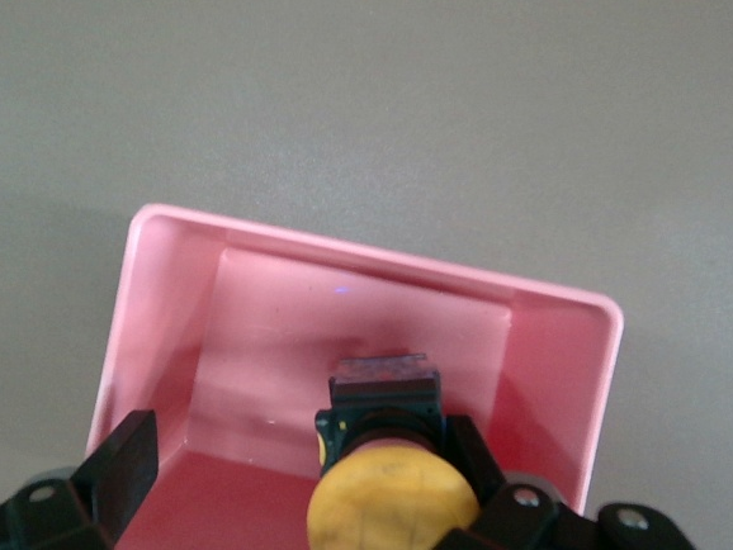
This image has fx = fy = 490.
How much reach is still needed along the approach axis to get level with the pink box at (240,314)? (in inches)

2.0

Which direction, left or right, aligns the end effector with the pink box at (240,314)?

left

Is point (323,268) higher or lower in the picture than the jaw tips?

higher

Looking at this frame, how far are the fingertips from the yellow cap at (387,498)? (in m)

0.057

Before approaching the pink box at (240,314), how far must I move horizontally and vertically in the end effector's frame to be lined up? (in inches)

left: 1.2 and up: 1.0

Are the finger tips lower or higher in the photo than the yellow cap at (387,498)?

higher

